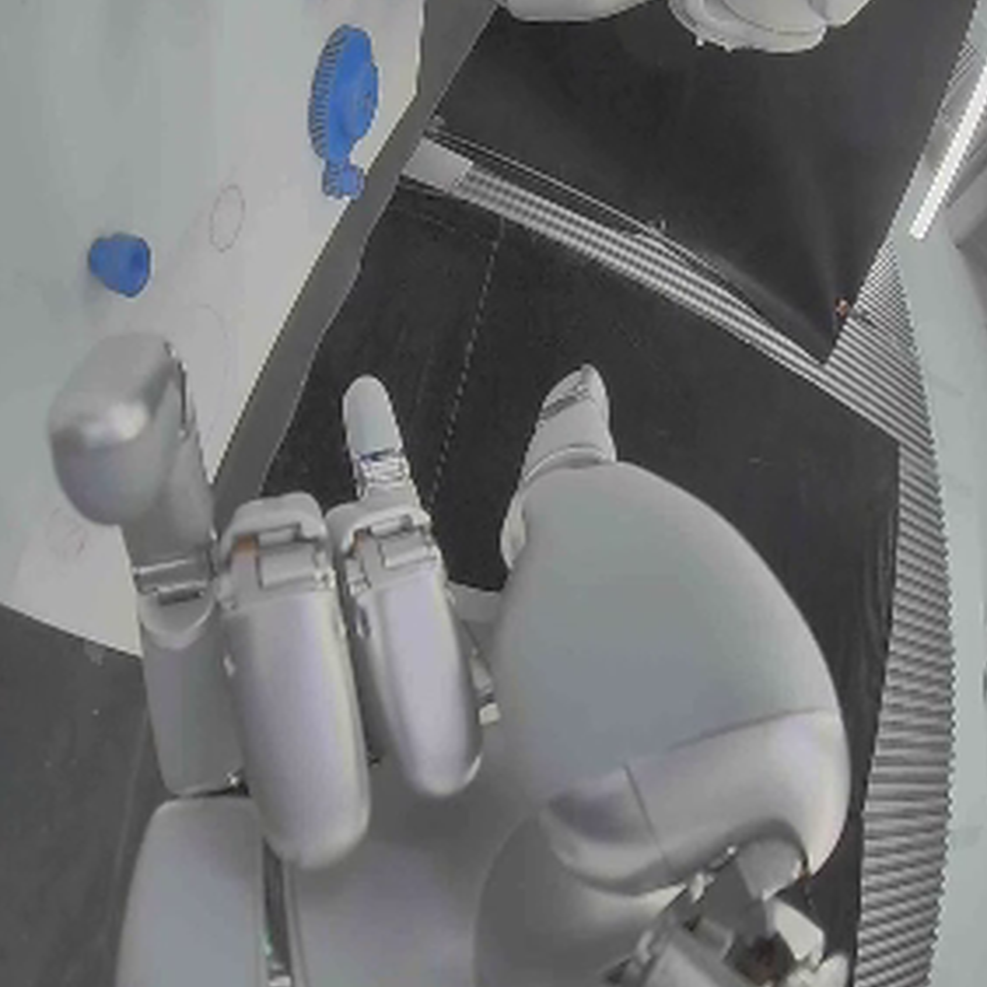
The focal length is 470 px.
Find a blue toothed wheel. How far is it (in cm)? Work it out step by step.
Pixel: (344, 85)
Edges: (332, 193), (352, 29)
Apparent size = √((352 - 332)² + (193 - 29)²) = 165 px
Physical size ≈ 7.8 cm
Depth = focal length × physical size / apparent size = 470 × 7.8 / 165 = 22.2 cm
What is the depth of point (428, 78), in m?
0.405
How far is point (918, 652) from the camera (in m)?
0.903
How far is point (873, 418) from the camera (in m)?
1.119
